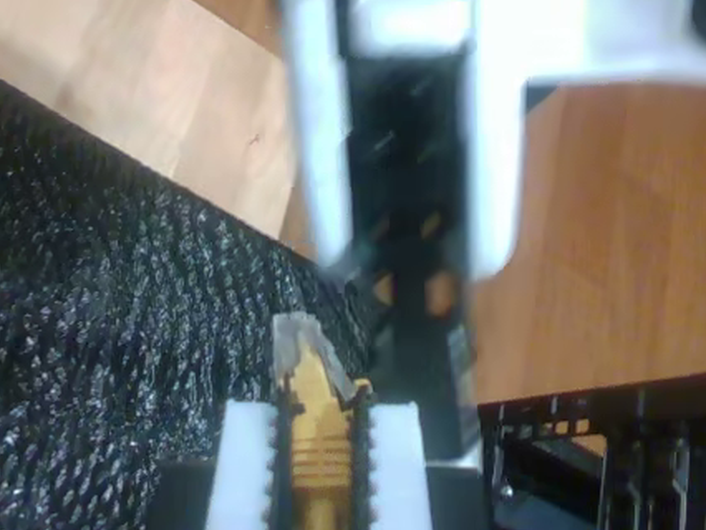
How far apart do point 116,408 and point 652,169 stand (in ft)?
7.570

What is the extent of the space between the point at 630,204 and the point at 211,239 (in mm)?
2124

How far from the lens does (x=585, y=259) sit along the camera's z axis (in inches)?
93.73

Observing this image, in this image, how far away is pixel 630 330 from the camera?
2433 mm

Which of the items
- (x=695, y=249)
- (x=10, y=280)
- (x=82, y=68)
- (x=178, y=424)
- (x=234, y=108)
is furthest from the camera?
(x=695, y=249)

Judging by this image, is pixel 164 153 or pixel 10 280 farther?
pixel 164 153

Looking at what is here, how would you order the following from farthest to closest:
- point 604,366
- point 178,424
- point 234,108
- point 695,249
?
point 695,249, point 604,366, point 234,108, point 178,424

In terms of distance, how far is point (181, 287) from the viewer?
20.96 inches

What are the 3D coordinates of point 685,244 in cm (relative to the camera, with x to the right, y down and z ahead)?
(85.6, -5.5, 263.8)

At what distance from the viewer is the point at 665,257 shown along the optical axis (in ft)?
8.447

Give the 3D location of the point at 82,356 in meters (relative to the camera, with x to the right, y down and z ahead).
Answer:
(-0.132, 0.045, 0.492)

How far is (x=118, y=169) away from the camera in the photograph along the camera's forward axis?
0.523m

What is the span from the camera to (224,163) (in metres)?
0.687

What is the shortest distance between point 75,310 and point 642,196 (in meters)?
2.250

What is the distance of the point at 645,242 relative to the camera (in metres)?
2.537

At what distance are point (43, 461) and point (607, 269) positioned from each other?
208.9cm

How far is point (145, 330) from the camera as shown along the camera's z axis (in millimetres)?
515

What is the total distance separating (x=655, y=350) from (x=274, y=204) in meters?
1.955

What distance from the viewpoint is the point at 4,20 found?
0.610 metres

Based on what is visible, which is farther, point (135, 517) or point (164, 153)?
point (164, 153)

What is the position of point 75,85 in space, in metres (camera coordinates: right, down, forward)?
(-0.176, -0.114, 0.632)

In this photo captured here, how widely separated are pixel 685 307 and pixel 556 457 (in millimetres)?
1989

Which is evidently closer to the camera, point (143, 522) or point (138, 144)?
point (143, 522)
